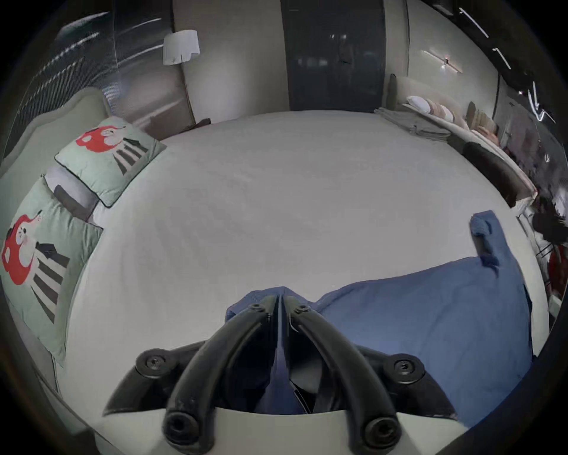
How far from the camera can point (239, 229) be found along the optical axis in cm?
25.3

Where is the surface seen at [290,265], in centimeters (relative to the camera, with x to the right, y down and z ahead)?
(0.7, 4.8, 20.8)

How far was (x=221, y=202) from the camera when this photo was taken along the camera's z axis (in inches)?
11.73

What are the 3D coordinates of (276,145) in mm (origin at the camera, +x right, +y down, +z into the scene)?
(-23, -232, 443)

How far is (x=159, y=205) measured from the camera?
12.56 inches

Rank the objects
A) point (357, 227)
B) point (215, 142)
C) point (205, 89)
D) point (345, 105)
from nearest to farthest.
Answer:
1. point (357, 227)
2. point (215, 142)
3. point (205, 89)
4. point (345, 105)

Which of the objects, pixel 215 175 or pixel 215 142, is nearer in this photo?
pixel 215 175

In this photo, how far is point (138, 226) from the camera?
0.928ft

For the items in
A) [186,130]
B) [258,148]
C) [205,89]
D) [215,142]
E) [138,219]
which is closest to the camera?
[138,219]

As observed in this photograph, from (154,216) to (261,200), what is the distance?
0.243m

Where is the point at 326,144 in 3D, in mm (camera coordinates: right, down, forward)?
(118, -234, 432)

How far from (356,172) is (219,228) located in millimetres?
296

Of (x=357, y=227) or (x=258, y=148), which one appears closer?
(x=357, y=227)

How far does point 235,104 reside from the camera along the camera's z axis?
179.9 cm

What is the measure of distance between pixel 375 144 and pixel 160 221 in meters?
0.612

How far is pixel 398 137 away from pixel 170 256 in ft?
2.594

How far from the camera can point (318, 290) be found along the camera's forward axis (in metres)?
0.184

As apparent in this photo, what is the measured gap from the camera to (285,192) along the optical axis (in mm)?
301

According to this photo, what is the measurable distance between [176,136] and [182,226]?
79.9 centimetres

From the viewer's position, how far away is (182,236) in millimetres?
253

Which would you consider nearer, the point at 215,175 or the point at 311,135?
the point at 215,175

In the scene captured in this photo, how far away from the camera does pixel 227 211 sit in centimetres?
28.1

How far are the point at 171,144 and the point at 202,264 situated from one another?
0.760 meters
